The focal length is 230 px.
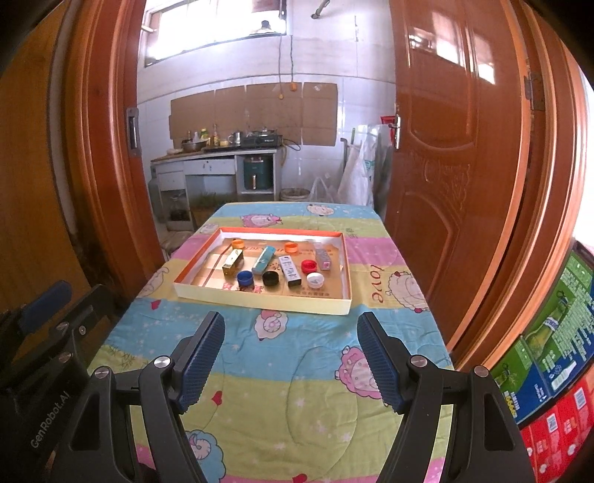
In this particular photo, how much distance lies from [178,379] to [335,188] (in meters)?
1.83

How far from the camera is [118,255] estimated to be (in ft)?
1.10

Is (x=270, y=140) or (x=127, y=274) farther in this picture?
(x=270, y=140)

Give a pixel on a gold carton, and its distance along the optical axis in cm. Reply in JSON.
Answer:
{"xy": [233, 263], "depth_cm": 43.3}

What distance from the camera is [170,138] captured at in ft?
6.85

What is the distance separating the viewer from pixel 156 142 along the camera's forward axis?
2.11m

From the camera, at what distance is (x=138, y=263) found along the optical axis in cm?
38.9

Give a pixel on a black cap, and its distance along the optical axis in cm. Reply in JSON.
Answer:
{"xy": [270, 278], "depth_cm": 41.2}

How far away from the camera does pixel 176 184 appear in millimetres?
1859

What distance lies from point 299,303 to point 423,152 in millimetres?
811

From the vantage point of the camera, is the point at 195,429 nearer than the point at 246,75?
Yes

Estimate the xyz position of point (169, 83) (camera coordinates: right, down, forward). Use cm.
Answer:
(-138.5, -191.8, 174.7)

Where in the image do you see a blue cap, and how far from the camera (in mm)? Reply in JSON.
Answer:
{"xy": [244, 278], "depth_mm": 414}

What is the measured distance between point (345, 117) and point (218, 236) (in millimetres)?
1999

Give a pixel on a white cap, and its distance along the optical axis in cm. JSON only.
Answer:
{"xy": [315, 280], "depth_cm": 40.2}

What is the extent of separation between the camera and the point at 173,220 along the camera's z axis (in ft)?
6.99

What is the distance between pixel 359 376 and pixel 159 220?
2637 millimetres

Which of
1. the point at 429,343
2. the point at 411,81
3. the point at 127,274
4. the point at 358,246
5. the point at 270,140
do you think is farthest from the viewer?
the point at 270,140

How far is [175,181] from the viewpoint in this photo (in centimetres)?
184.4

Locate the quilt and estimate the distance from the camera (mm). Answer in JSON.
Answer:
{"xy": [281, 375], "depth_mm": 255}

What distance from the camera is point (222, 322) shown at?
0.11m

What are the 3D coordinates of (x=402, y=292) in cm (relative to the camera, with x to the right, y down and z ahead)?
(20.3, 7.0, 38.6)

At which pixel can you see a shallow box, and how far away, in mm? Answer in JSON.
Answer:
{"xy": [259, 299], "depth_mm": 345}
